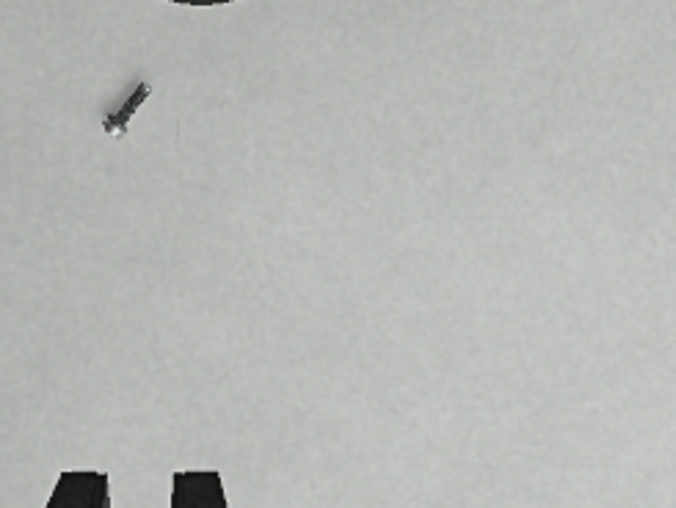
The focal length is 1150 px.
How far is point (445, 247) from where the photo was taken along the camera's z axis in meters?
0.45

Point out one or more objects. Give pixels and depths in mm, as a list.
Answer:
- bolt [125, 111]: 427 mm

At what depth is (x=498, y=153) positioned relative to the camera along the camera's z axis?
434 mm

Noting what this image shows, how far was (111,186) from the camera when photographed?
44.6 cm

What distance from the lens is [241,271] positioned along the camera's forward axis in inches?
17.98

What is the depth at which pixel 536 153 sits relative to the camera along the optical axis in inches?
17.07
